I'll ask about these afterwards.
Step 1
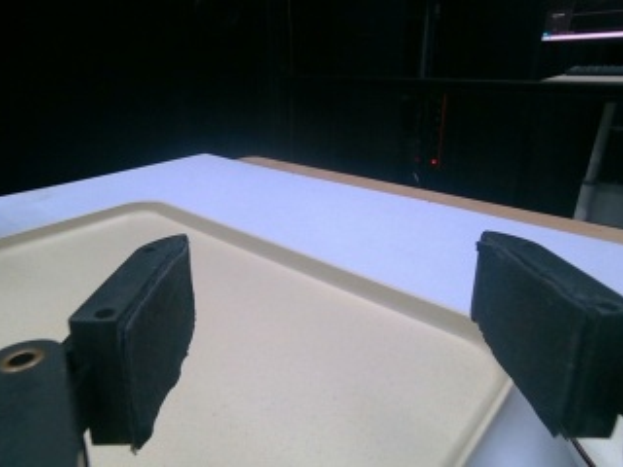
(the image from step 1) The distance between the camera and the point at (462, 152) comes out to 180 centimetres.
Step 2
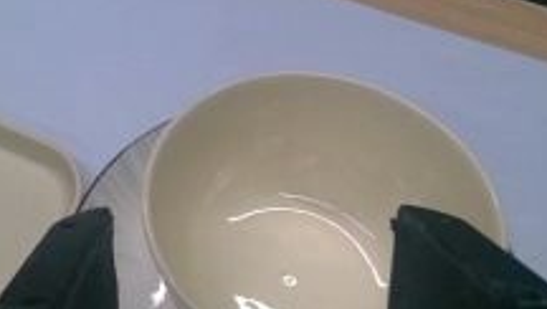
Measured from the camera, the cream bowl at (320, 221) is 24 centimetres away.
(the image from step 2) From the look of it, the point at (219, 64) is 33 centimetres from the camera.
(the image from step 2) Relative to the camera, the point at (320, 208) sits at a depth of 25 centimetres.
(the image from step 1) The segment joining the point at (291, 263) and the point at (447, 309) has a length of 12 centimetres.
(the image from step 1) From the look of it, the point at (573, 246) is 36 centimetres from the camera.
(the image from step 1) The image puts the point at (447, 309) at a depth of 25 centimetres.
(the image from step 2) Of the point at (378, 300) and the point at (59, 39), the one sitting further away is the point at (59, 39).
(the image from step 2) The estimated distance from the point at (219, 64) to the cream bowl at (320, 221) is 13 centimetres.
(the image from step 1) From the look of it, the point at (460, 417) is 19 centimetres from the camera.
